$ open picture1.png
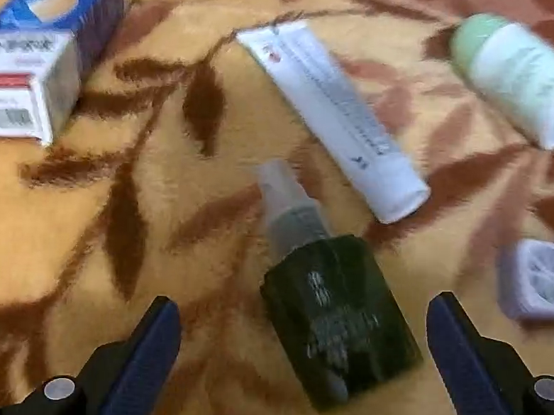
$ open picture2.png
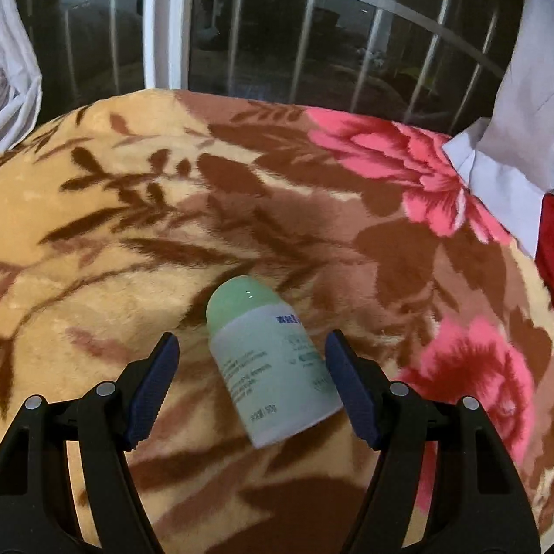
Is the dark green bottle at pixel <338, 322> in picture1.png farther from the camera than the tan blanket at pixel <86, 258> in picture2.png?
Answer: no
